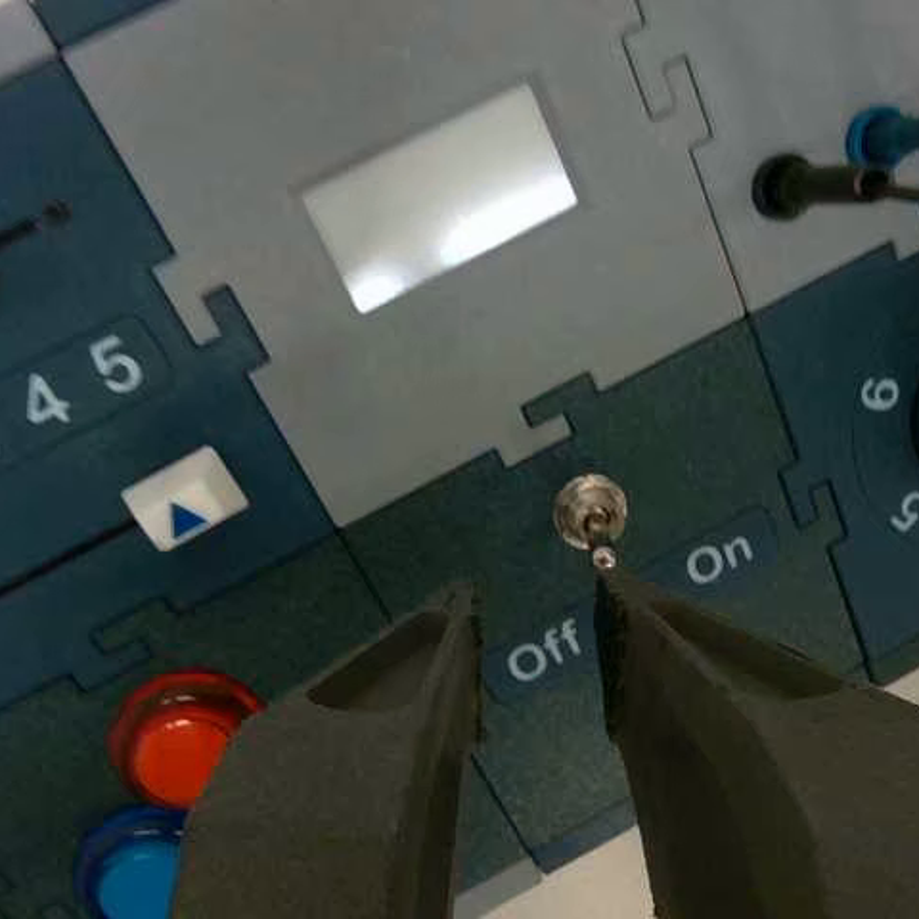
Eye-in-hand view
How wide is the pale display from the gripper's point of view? 0.026 m.
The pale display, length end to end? 0.049 m.
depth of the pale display 0.159 m.
